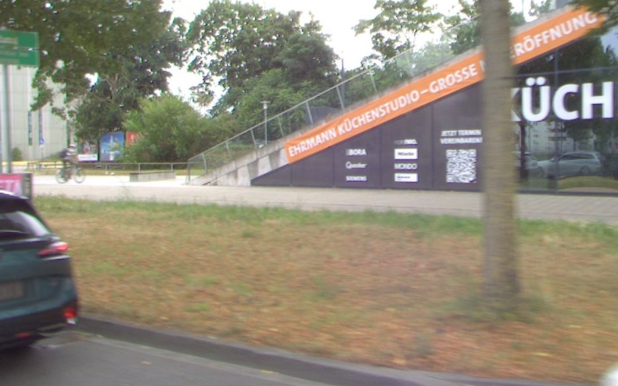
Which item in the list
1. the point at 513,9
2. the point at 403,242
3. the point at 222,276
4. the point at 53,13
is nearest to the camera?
the point at 513,9

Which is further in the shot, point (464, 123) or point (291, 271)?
point (464, 123)

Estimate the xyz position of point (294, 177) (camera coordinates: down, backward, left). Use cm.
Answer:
(-55, -2423, 51)

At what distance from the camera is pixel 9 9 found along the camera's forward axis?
34.5 feet

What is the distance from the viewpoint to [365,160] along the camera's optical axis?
870 inches

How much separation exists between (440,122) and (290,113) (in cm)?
3549

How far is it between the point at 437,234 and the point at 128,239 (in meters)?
5.19

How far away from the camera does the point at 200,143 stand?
57.3 m

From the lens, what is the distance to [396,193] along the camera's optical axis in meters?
20.4

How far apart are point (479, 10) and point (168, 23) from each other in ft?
28.5

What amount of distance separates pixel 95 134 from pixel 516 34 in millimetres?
61969

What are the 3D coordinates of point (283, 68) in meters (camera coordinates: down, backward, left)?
(-12.05, -64.89, 2.51)

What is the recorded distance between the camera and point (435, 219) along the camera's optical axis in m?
12.4

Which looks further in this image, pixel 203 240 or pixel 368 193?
pixel 368 193

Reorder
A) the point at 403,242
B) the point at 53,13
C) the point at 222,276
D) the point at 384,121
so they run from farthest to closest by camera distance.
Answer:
the point at 384,121
the point at 53,13
the point at 403,242
the point at 222,276

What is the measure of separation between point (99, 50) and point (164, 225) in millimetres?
3833

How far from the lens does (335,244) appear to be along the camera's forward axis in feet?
33.0

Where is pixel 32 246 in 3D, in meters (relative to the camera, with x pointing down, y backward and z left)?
(0.37, -4.90, 2.01)

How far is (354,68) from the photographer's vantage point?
5769 cm

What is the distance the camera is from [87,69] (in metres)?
11.5

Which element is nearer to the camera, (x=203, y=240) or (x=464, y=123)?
(x=203, y=240)

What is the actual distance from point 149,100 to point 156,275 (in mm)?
51953

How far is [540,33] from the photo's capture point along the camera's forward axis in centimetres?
1789
